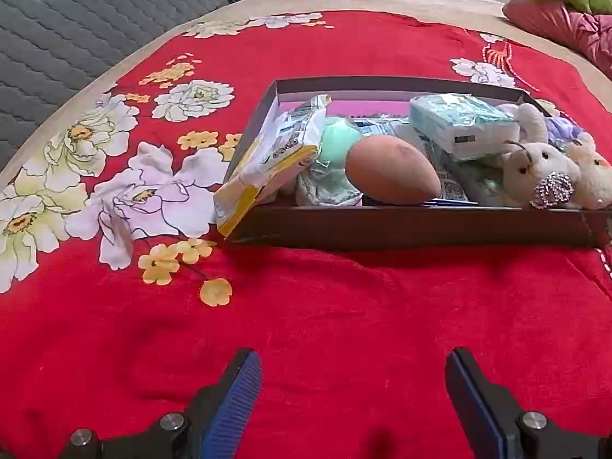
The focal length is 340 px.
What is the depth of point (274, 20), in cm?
53.7
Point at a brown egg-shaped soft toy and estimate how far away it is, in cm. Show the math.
Position in the image: (385, 167)
Edge pixels: (345, 161), (438, 178)
Apparent size = √((438 - 345)² + (178 - 161)²) = 95 px
Real size ≈ 5.3 cm
Depth = focal length · real size / apparent size = 340 · 5.3 / 95 = 19.0 cm
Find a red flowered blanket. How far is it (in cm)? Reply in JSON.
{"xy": [99, 301], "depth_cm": 17.5}
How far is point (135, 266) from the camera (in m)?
0.173
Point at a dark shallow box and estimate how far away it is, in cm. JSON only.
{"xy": [275, 224], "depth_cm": 19.2}
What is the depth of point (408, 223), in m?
0.197
